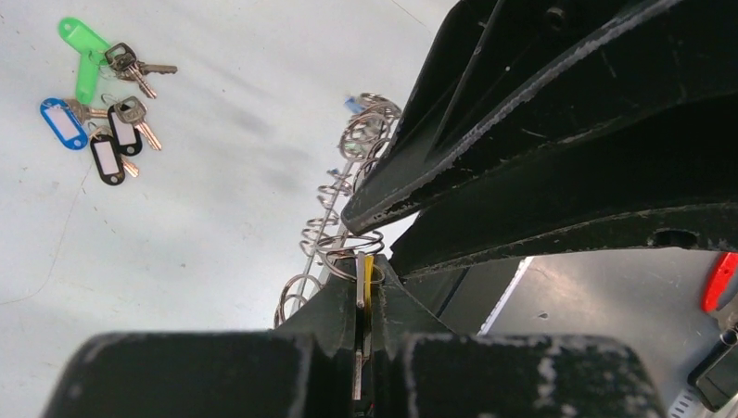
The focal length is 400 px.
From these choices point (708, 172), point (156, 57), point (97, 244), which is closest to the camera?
point (708, 172)

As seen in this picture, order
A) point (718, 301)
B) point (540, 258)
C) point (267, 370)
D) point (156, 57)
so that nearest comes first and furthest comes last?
1. point (267, 370)
2. point (156, 57)
3. point (540, 258)
4. point (718, 301)

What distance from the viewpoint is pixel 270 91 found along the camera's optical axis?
0.390m

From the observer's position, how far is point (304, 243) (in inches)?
16.83

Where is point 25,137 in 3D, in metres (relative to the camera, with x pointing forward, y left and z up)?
(0.361, 0.313, 0.065)

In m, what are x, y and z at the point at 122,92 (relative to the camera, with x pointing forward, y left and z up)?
(0.367, 0.228, 0.108)

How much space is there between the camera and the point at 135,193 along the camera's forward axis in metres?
0.388

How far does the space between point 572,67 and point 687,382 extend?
710mm

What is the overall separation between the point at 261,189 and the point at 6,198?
0.758ft

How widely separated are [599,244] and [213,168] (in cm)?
36.5

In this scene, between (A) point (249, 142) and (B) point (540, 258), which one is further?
(B) point (540, 258)

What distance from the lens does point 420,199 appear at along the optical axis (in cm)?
10.5

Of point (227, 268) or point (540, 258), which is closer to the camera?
point (227, 268)

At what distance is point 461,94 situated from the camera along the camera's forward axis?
0.101 m

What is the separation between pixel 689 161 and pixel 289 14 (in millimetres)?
371

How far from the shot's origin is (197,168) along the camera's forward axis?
0.393 m

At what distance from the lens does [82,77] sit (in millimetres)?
354

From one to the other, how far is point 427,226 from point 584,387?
105 millimetres

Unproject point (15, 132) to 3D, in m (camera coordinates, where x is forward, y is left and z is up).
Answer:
(0.358, 0.320, 0.070)

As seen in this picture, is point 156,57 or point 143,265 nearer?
point 156,57

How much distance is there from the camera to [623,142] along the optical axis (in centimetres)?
10.1

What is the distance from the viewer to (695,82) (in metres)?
0.061

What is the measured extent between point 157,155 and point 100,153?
49mm
